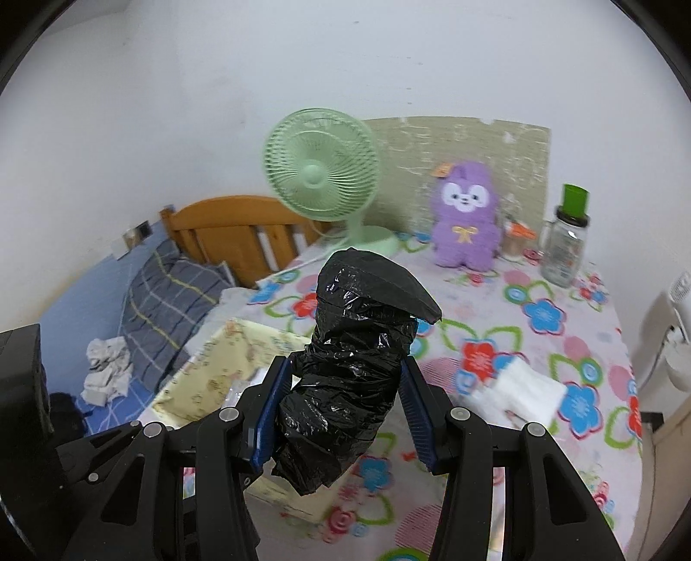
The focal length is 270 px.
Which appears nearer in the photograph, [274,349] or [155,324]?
[274,349]

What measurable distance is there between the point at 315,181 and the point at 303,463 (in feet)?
1.35

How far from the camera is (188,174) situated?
87.8 centimetres

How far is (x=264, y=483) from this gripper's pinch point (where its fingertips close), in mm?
121

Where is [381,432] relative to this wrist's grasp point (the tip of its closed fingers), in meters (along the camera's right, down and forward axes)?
(0.041, 0.116, 0.139)

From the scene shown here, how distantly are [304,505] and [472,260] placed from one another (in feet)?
1.53

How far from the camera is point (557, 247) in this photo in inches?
14.05

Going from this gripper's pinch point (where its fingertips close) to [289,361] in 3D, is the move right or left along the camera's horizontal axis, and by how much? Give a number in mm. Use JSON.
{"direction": "left", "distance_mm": 25}

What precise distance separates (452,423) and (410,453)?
8.49 inches

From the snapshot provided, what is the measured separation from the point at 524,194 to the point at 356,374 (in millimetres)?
573

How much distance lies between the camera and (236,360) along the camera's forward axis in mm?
320

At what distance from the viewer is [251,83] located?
0.54m

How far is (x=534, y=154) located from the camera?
0.38m

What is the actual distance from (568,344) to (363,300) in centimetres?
38.4

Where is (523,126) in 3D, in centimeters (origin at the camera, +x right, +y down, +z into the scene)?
(36.0, -33.9, 35.9)

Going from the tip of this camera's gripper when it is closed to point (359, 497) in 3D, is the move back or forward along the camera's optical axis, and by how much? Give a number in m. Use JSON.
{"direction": "forward", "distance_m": 0.081}

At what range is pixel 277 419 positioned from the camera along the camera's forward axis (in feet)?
0.29

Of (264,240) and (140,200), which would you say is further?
(140,200)

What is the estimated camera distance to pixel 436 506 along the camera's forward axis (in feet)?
0.61

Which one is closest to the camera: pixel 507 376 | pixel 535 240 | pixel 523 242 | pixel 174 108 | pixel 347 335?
pixel 347 335

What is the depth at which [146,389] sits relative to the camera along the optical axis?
2.443 feet

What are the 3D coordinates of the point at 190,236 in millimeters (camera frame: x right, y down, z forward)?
(-721, -280, 1084)

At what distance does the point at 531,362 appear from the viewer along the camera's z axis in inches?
11.30

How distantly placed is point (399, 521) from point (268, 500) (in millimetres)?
134

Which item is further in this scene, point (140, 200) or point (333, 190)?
point (140, 200)

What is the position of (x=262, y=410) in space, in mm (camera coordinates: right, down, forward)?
(-27, 39, 81)

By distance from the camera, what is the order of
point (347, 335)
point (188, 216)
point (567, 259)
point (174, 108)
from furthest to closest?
point (188, 216) → point (174, 108) → point (567, 259) → point (347, 335)
